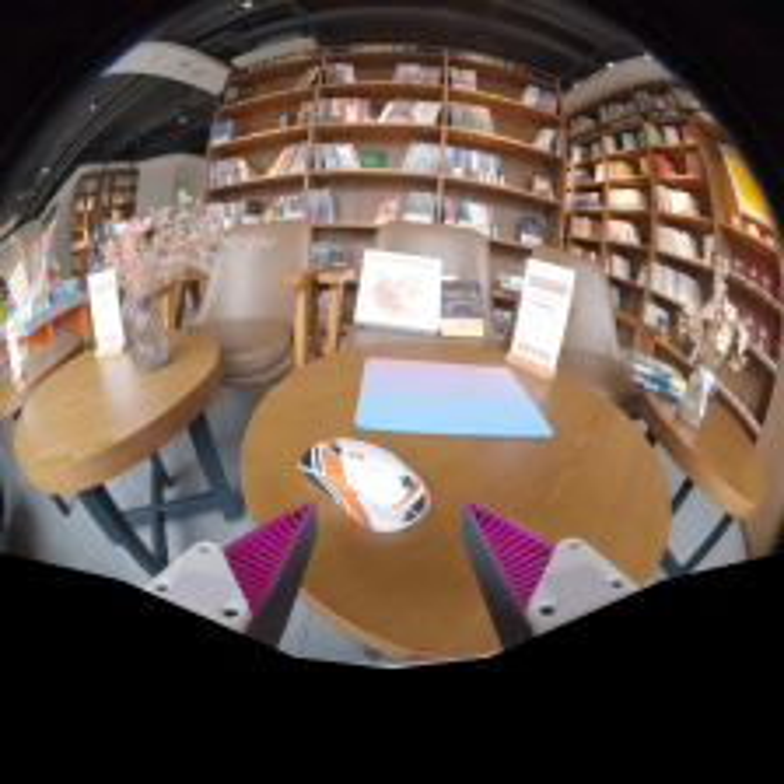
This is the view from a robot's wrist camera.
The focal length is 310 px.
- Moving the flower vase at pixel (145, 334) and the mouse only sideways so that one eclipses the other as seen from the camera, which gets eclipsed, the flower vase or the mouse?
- the flower vase
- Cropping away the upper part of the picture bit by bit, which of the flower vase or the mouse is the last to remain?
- the mouse
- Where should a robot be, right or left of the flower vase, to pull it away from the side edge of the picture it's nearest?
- right
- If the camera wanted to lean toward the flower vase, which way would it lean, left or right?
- left
